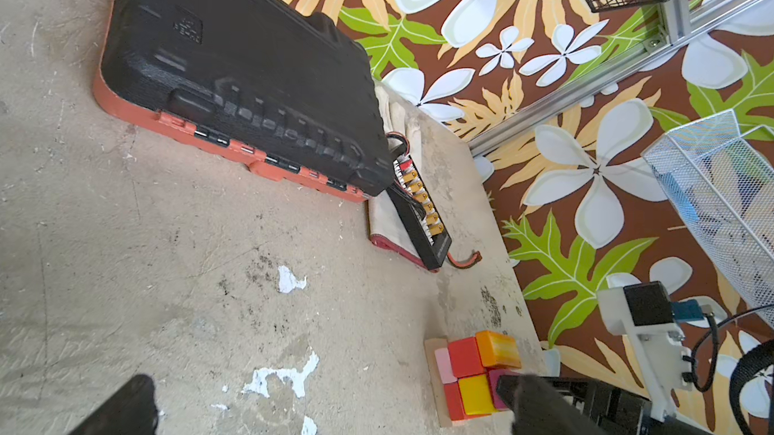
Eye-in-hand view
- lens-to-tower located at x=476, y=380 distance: 35.2cm
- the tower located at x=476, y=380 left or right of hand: Right
